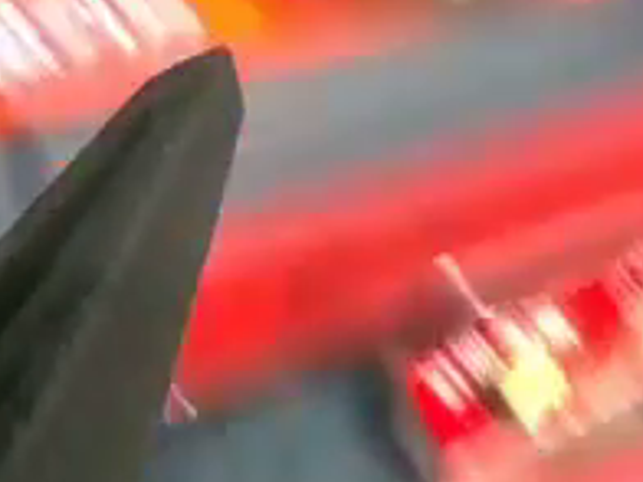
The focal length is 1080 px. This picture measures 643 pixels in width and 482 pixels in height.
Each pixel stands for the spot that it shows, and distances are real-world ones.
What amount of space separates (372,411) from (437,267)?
1.360 feet

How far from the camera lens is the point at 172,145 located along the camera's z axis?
0.359 ft

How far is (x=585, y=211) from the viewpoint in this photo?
296mm

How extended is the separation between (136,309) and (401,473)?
0.595 meters

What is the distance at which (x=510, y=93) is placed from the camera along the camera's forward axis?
0.930 feet

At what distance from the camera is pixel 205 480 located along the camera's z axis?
68.9 centimetres

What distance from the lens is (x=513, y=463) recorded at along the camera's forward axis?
606mm

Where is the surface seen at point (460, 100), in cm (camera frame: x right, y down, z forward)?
(3.7, -3.7, 28.3)

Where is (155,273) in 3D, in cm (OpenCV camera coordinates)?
(-1.4, 0.3, 10.5)

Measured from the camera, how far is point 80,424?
0.298 ft

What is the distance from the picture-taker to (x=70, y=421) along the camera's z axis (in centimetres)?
8.9

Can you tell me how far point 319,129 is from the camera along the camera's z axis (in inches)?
11.15

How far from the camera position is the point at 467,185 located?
27.8 centimetres

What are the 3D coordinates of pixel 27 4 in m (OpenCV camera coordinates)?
(-0.064, -0.054, 0.259)
